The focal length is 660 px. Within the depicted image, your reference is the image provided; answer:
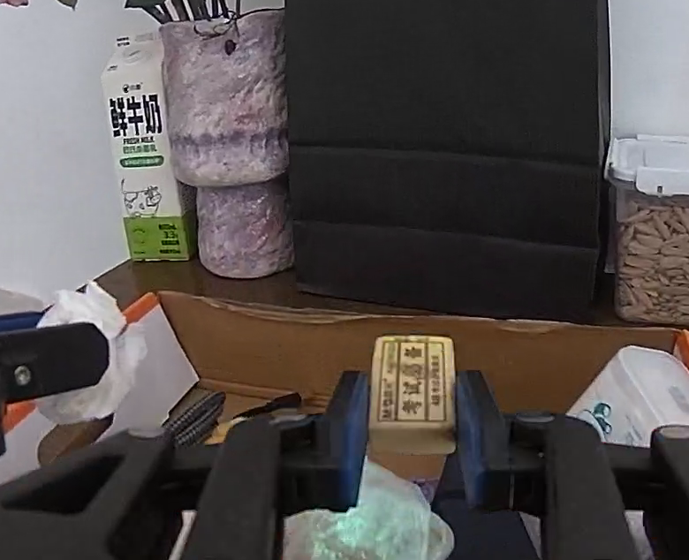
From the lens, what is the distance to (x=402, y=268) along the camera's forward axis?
53.1 centimetres

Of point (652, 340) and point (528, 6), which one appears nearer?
point (652, 340)

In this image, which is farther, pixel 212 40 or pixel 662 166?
pixel 212 40

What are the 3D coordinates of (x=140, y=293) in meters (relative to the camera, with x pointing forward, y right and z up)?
(0.609, -0.195, -0.015)

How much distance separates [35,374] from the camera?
125 mm

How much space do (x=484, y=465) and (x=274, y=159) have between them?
1.623 feet

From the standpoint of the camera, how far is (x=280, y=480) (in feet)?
0.275

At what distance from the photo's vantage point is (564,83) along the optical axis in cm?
41.4

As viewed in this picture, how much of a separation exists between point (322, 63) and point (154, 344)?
252 mm

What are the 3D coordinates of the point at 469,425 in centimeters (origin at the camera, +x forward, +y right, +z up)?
(11.1, 2.1, -2.5)

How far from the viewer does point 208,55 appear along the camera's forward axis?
0.523 meters

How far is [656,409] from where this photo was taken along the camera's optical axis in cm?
21.1

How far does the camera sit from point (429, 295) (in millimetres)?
528

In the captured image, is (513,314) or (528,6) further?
(513,314)

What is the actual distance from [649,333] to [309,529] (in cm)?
21.5

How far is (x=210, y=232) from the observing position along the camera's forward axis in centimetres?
61.7

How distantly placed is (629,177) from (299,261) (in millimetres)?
285
